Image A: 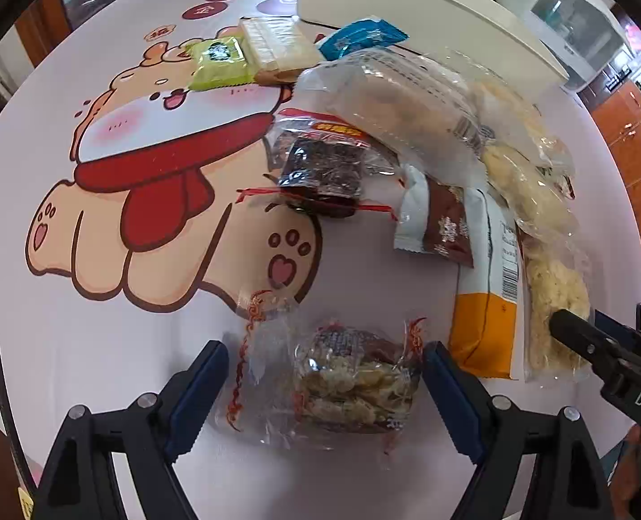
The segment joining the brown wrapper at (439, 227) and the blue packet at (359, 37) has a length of 0.168 metres.
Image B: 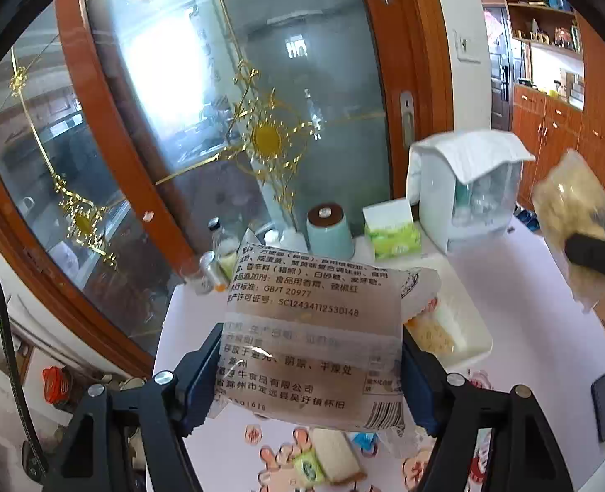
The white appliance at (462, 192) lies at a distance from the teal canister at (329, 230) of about 0.322 metres.
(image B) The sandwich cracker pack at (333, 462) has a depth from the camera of 0.300 metres.
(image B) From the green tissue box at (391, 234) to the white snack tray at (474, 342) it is 0.323 metres.
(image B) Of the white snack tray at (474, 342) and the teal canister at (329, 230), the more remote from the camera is the teal canister.
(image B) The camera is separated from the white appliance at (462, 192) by 0.483 metres.
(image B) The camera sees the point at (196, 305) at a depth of 0.659 metres.
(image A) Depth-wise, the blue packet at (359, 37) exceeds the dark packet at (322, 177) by 0.041 metres.
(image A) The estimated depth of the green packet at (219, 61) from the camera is 0.152 metres.
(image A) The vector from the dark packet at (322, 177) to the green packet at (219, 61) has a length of 0.132 metres.
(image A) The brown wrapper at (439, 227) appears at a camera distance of 0.137 metres.
